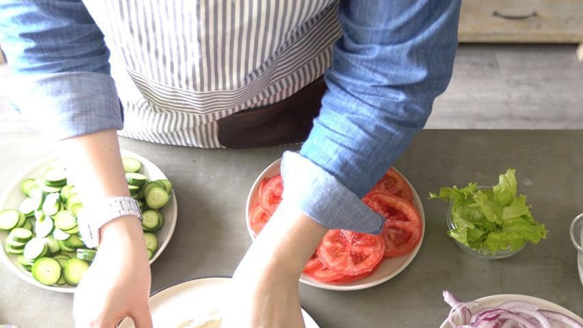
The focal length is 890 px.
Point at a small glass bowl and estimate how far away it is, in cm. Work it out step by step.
Position in the image: (479, 252)
Opposite edges: (445, 218), (508, 257)
Size in pixels = sqrt((508 - 445)**2 + (257 - 218)**2) = 74 px
True size ~ 8.5 cm
Depth = focal length * true size / size in pixels = 890 * 8.5 / 74 = 102.2 cm
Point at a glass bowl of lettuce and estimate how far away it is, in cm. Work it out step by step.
Position in the image: (490, 217)
Opposite edges: (429, 196), (545, 236)
Size in pixels = sqrt((545 - 429)**2 + (236 - 196)**2) = 123 px
True size ~ 14.0 cm
Depth = focal length * true size / size in pixels = 890 * 14.0 / 123 = 101.3 cm
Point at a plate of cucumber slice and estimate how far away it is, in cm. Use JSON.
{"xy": [56, 223], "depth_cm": 105.0}
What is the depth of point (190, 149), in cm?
112.3
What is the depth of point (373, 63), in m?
0.852
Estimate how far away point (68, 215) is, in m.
1.048
